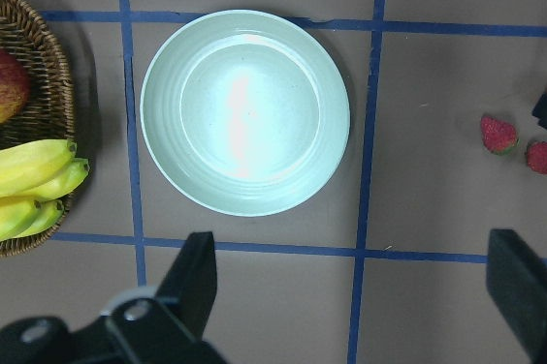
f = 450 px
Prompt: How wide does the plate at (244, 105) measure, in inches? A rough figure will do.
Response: 8 inches.

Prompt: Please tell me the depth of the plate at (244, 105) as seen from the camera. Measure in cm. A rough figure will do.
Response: 44 centimeters.

